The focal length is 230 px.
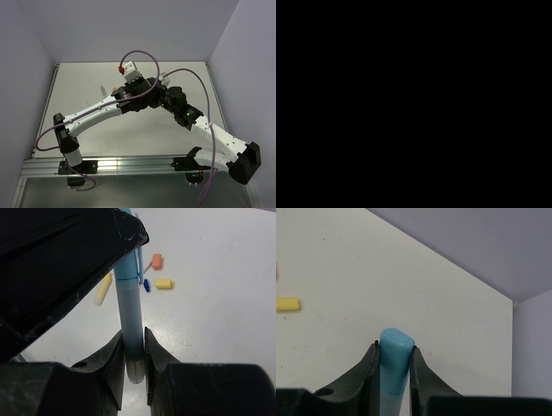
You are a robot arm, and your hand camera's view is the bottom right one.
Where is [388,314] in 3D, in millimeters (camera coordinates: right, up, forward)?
(-58, -7, 513)

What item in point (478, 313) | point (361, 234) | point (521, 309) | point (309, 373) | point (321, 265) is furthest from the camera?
point (521, 309)

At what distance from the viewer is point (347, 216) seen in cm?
54.5

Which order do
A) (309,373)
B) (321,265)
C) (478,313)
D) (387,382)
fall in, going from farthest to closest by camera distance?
(478,313), (321,265), (309,373), (387,382)

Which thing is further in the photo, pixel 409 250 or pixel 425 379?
pixel 409 250

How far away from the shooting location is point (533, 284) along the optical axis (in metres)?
0.710

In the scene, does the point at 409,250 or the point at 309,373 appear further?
the point at 409,250

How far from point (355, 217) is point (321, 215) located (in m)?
0.080

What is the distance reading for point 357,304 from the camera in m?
0.482

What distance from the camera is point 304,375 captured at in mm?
385

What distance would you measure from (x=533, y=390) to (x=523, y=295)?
308 mm

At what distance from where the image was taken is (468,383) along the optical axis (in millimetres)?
569

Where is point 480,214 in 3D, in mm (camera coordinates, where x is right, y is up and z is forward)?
(155, 227, 544)

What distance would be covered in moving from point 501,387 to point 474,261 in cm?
36.9

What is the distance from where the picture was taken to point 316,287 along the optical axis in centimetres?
44.9

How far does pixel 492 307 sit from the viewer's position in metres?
0.715

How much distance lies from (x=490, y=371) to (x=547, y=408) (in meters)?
0.631

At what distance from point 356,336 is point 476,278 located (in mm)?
439

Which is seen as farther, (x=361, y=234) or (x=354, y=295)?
(x=361, y=234)

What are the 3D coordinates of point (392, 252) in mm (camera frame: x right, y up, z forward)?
(-54, 149, 579)

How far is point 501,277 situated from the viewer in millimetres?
710

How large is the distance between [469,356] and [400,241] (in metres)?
0.355

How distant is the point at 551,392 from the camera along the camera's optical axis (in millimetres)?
590
